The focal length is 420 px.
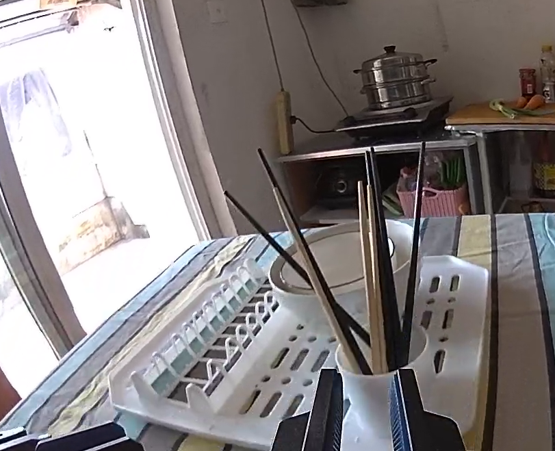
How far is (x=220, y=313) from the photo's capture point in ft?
1.693

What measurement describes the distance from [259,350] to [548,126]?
39.29 inches

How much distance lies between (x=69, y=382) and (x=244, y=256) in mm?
347

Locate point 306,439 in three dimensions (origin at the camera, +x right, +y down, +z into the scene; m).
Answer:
(0.005, 0.047, 0.085)

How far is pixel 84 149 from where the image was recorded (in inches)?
114.16

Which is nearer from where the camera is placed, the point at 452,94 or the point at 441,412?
the point at 441,412

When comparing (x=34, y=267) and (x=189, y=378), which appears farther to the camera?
(x=34, y=267)

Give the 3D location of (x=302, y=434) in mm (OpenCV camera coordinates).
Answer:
(4, 48, 89)

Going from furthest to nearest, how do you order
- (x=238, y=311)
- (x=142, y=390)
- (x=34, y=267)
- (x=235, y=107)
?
(x=235, y=107), (x=34, y=267), (x=238, y=311), (x=142, y=390)

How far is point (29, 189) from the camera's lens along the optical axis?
2.482 meters

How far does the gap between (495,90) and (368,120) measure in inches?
21.65

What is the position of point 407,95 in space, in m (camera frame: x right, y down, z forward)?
(0.425, -0.454, 1.349)

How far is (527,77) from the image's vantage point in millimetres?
1274

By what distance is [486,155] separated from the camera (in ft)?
3.749

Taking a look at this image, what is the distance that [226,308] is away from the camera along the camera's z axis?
1.778ft

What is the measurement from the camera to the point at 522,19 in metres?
1.230

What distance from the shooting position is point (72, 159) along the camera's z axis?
2729 millimetres

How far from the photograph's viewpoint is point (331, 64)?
5.866 ft

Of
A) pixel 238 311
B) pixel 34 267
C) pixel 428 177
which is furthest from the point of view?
pixel 428 177

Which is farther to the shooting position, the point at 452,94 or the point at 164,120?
the point at 452,94

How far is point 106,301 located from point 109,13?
2.019m

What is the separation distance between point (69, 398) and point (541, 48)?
167.1cm

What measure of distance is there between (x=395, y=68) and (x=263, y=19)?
0.542m
